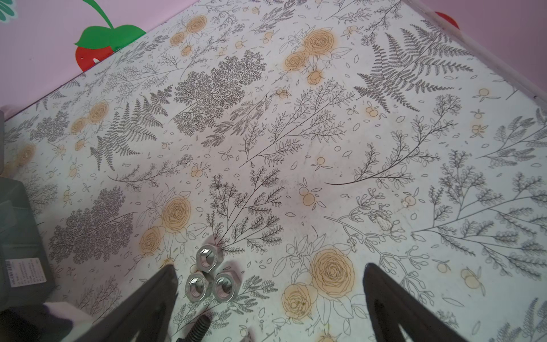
Question: Do you disagree or agree: the gripper isn't to the left of the silver nut located at [226, 285] in the wrist camera image.
Answer: Agree.

Question: To tap the silver nut located at [226, 285] on the edge nearest to the gripper, which edge should the gripper aim for, left or right as seen by the camera?
Answer: Right.

